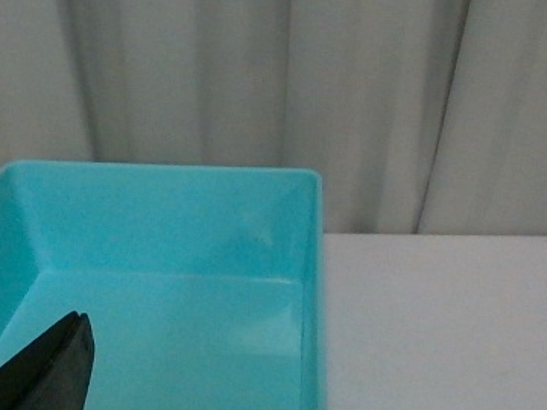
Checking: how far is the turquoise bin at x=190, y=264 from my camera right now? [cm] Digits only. 49.7
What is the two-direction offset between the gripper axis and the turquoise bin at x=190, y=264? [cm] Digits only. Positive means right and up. -7.6, -23.3
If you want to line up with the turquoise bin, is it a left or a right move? left
